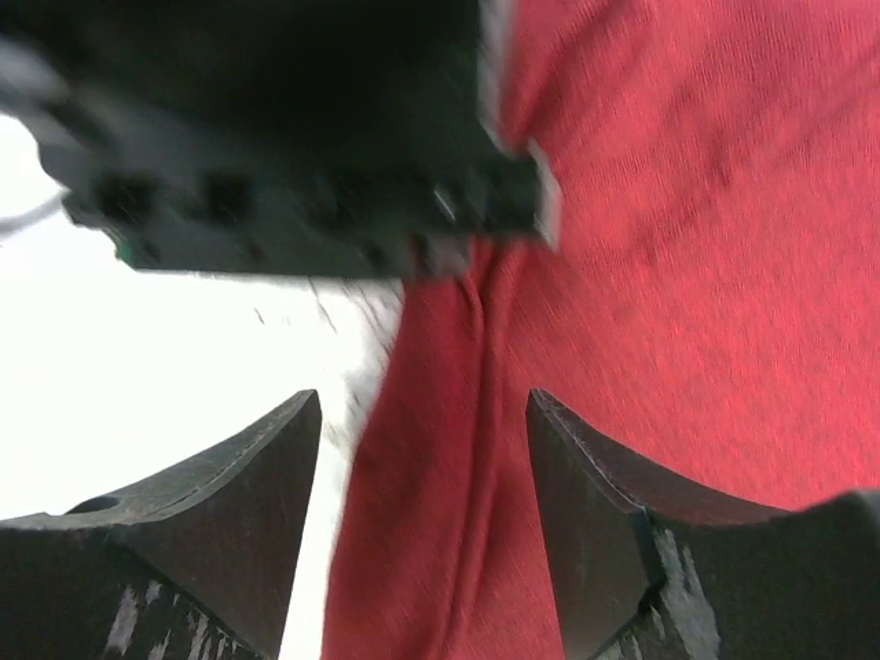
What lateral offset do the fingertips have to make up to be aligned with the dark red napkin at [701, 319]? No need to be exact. 10 centimeters to the right
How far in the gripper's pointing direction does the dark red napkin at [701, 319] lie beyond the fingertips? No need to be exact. roughly 4 centimeters
